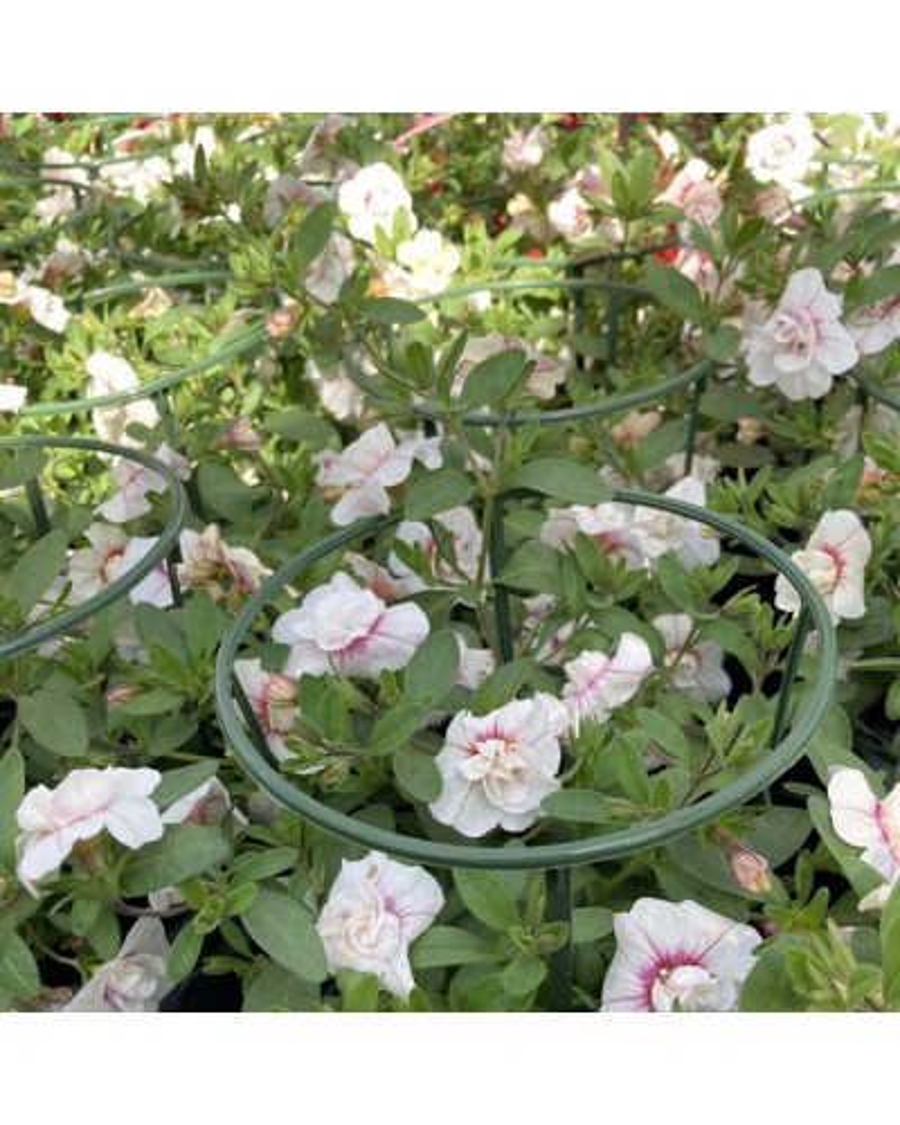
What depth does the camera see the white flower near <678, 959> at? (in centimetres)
Roughly 46.8 cm.
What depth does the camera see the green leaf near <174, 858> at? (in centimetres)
Roughly 47.0 cm.
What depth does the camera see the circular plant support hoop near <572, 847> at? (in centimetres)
Roughly 40.2 cm.
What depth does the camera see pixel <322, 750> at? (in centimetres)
Roughly 49.8 cm.
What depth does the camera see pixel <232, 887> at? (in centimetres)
Roughly 48.2 cm.
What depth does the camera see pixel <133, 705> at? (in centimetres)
Roughly 54.2 cm.
